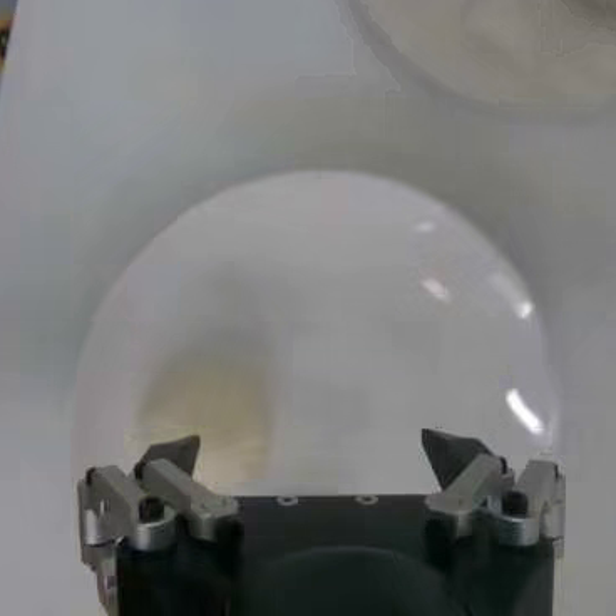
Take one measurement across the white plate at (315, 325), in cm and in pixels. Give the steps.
True size ≈ 28.3 cm
Edge pixels: (91, 333), (541, 333)
Apparent size = 541 − 91 = 450 px
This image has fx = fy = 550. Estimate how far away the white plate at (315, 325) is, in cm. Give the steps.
Distance from the camera = focal length × true size / apparent size = 550 × 28.3 / 450 = 34.6 cm
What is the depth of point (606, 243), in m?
0.399
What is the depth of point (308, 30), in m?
0.355
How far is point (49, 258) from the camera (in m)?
0.330
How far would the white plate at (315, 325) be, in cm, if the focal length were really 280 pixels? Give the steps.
Distance from the camera = focal length × true size / apparent size = 280 × 28.3 / 450 = 17.6 cm
